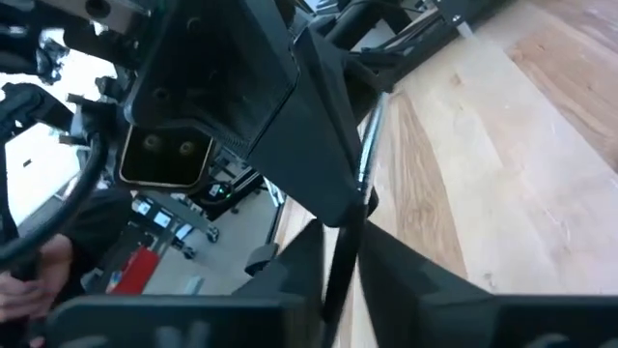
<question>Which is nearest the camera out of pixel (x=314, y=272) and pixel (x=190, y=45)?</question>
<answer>Pixel (x=314, y=272)</answer>
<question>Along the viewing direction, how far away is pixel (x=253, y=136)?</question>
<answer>9.7 cm</answer>
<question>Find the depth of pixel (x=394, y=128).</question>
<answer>36.3 cm</answer>
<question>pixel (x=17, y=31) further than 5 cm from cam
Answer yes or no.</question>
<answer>Yes</answer>
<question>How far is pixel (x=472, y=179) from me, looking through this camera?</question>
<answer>23.0 cm</answer>
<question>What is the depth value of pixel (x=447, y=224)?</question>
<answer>22.1 cm</answer>
